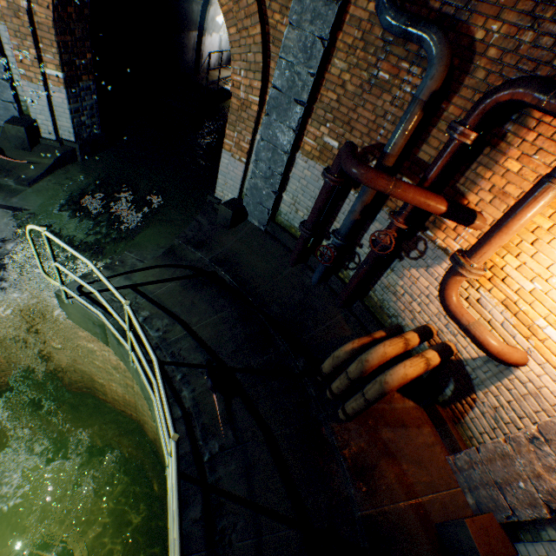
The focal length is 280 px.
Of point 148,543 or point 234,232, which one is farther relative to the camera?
point 148,543

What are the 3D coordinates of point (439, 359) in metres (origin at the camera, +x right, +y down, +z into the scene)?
(2.00, 1.01, 3.44)

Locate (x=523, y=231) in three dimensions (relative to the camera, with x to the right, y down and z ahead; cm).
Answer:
(259, -49, 293)

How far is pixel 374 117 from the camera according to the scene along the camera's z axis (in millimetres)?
3887

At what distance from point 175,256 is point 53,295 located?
2.02 meters

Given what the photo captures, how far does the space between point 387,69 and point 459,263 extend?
265cm

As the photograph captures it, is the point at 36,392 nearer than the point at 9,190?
No

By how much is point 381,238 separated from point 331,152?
68.2 inches

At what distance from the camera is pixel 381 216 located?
425 centimetres

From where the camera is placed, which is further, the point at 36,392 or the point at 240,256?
the point at 36,392

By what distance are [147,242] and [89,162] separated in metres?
2.99

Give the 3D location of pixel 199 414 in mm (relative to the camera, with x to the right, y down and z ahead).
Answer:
(-987, 1717, 3488)

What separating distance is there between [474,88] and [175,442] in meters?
4.56

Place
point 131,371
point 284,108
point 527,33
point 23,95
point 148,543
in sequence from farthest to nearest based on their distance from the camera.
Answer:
point 148,543 > point 23,95 > point 284,108 > point 131,371 > point 527,33

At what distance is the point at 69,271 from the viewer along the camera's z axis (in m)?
3.50

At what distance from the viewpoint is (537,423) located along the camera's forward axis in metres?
2.75

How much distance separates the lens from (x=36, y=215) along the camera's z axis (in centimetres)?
497

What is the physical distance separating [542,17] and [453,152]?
4.05 feet

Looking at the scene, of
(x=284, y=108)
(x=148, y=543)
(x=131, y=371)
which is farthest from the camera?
(x=148, y=543)

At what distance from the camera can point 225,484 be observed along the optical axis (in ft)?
10.1

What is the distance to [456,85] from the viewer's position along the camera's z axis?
124 inches

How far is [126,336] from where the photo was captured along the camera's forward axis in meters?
3.89

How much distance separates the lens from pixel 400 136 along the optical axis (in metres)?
3.42
